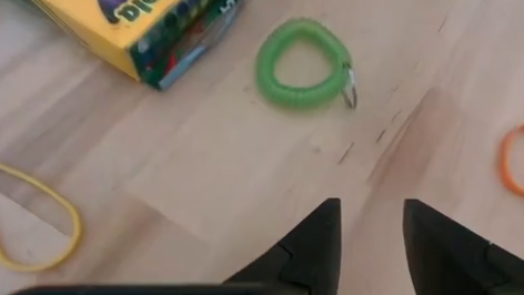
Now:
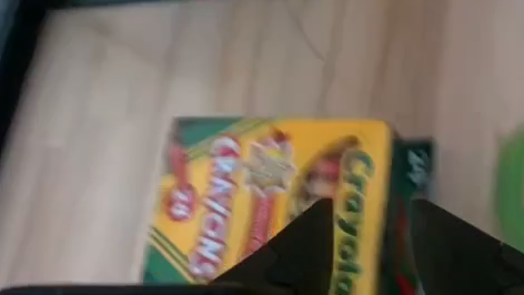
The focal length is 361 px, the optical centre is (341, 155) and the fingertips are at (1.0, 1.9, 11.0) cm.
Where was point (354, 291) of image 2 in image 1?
[137, 20]
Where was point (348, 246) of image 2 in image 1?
out of view
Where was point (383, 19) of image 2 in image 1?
out of view
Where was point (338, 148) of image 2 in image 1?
out of view
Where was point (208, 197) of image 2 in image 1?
out of view
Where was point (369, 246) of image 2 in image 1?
[165, 4]
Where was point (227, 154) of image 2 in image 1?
out of view
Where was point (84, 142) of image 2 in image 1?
out of view
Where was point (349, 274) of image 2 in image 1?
[139, 9]
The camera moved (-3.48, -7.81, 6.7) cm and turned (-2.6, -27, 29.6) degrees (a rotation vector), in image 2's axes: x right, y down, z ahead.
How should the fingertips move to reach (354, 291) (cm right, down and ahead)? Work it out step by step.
In image 1: (137, 20)
Lens distortion: small
With the camera's turn undone = (137, 20) rotated by (2.6, 27, -29.6) degrees = (282, 87)
Parallax in y = 87 - 291 = -204 px
Pixels from centre = 87 - 155 = -68 px
Depth = (focal length * move down - pixels from centre * move ahead) / parallax = (361 * (-7.81) - (-68) * 6.7) / (-204) = (-2819.41 - (-455.6)) / (-204) = -2363.81 / (-204) = 11.6 cm
Right of the camera = (x - centre x) * depth / focal length = (354 - 341) * 11.6 / 361 = 0.4 cm
Down from the camera = (y - centre y) * depth / focal length = (291 - 155) * 11.6 / 361 = 4.4 cm
From the fingertips = (right, down, depth) - fingertips = (0.4, 4.4, 11.6) - (1.0, 1.9, 11.0) = (-0.6, 2.5, 0.6) cm
Would closing now pinch that exact spot? no
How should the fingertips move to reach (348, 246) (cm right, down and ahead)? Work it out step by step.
In image 1: out of view, so can't triangulate
Depth ~ 11.8 cm
Right of the camera = (x - centre x) * depth / focal length = (348 - 341) * 11.8 / 361 = 0.2 cm
Down from the camera = (y - centre y) * depth / focal length = (246 - 155) * 11.8 / 361 = 3.0 cm
From the fingertips = (right, down, depth) - fingertips = (0.2, 3.0, 11.8) - (1.0, 1.9, 11.0) = (-0.8, 1.1, 0.8) cm
Would closing now pinch that exact spot? maybe
